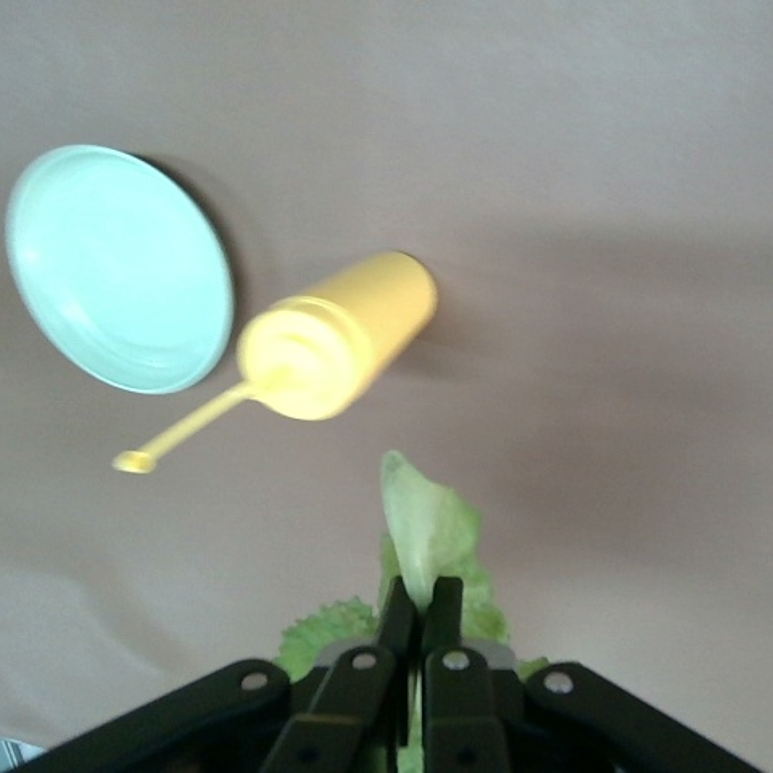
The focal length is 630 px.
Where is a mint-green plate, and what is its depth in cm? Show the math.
Position in the image: (118, 261)
Opposite edges: (23, 172), (215, 364)
Size in the image = sqrt((215 - 23)^2 + (364 - 172)^2) = 272 px
Actual size ≈ 20.2 cm
Depth = focal length * actual size / size in the image = 630 * 20.2 / 272 = 46.8 cm
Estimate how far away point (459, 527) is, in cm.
15.2
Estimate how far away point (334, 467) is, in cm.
54.9
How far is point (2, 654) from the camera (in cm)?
77.7
